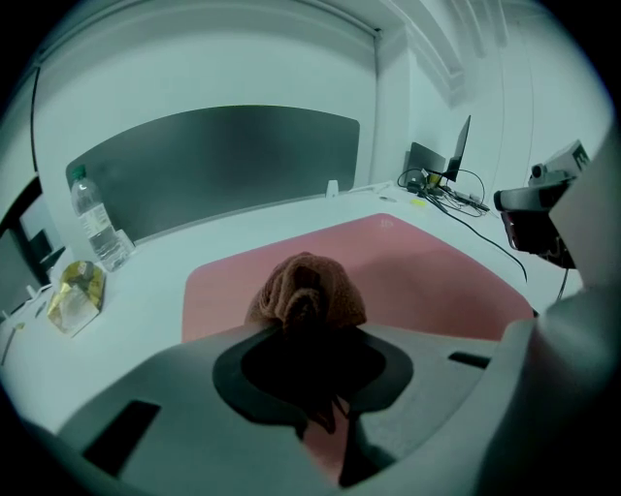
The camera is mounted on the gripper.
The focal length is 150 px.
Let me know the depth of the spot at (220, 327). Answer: about 12.1 centimeters
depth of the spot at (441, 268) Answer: about 18.7 centimeters
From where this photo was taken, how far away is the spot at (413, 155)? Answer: about 60.8 centimeters
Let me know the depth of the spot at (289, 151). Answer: about 32.7 centimeters
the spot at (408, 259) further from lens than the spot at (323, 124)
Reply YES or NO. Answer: NO
